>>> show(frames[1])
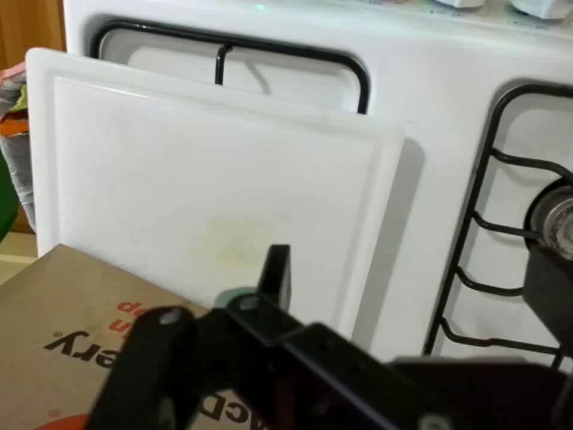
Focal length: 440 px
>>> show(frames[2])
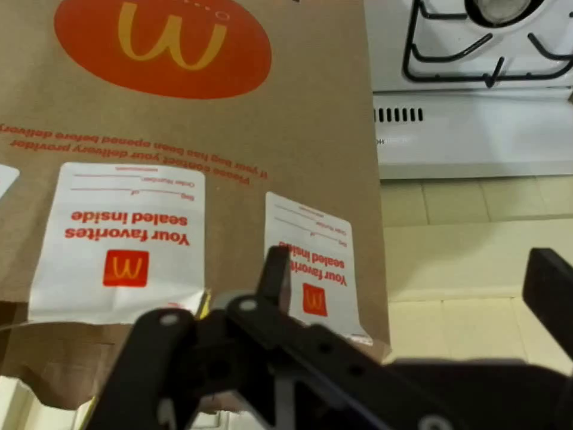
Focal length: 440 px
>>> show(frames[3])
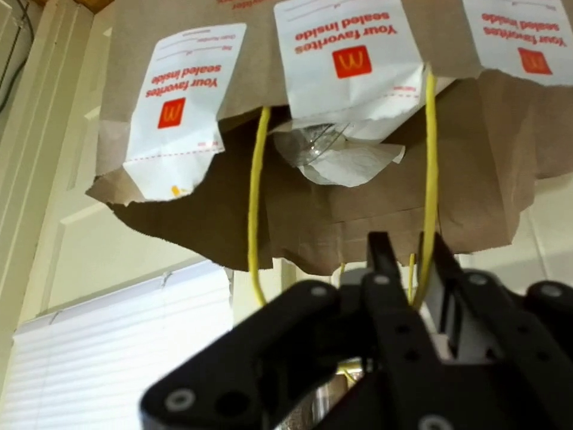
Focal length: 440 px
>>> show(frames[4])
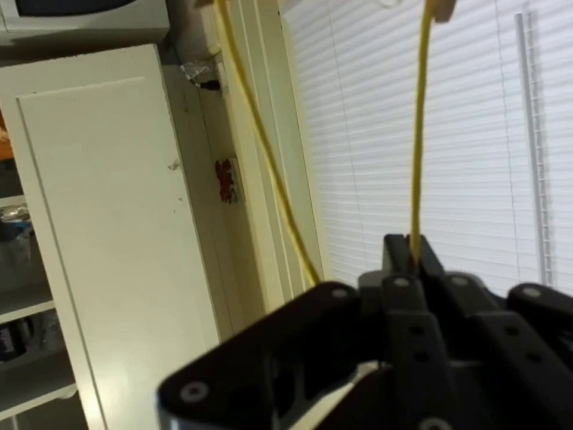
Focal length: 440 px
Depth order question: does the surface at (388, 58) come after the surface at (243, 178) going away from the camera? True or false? False
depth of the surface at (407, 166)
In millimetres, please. 786
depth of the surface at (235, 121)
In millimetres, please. 1170
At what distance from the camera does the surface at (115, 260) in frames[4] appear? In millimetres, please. 1197
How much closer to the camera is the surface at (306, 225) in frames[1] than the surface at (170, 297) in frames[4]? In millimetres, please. 827
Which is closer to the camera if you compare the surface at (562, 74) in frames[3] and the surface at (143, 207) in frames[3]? surface at (562, 74) in frames[3]
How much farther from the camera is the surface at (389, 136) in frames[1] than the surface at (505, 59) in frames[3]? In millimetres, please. 160
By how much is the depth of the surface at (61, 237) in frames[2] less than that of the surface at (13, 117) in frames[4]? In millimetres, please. 970
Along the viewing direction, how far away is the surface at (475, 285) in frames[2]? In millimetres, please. 487
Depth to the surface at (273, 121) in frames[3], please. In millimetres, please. 208
